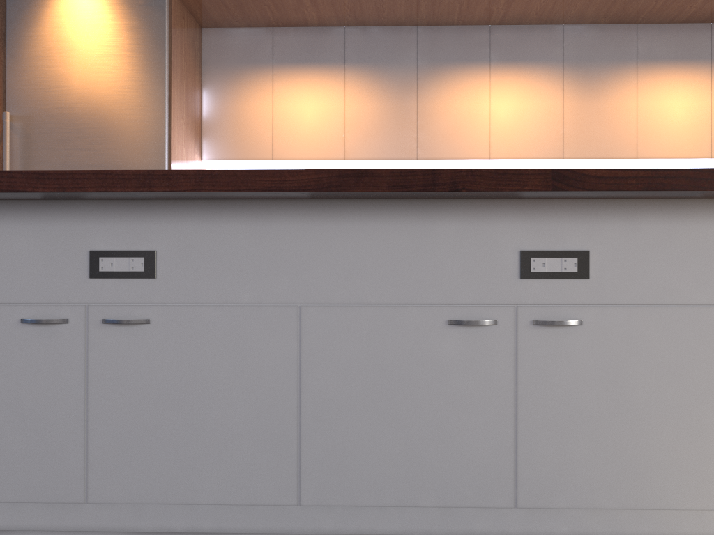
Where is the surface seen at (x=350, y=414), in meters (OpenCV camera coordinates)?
(-0.08, 0.32, 1.48)

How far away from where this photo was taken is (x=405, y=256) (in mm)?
1475

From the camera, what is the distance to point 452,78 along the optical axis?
4126 millimetres

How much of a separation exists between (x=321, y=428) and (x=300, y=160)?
296cm

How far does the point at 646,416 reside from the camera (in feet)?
4.78

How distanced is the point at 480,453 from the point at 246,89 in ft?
11.1

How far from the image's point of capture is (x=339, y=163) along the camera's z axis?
4.27m

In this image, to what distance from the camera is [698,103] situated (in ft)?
13.4

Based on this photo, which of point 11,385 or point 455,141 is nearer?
point 11,385

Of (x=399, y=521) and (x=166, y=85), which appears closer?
(x=399, y=521)

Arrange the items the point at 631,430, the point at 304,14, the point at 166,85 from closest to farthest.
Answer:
1. the point at 631,430
2. the point at 166,85
3. the point at 304,14

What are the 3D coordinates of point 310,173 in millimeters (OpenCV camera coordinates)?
(-161, -237, 1362)

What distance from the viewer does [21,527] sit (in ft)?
4.92

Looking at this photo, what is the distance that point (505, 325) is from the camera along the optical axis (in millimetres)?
1468

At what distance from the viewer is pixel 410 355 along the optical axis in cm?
147

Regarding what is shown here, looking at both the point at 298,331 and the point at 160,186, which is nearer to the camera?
the point at 160,186

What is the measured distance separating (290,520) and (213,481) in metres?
0.21

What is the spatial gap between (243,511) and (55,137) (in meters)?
2.96

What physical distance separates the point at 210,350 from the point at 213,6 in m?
3.09

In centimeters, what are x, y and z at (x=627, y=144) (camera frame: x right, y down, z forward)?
(162, -91, 410)

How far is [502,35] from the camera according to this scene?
4.12 metres

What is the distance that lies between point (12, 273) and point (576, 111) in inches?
141

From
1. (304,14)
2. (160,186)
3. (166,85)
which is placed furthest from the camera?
(304,14)
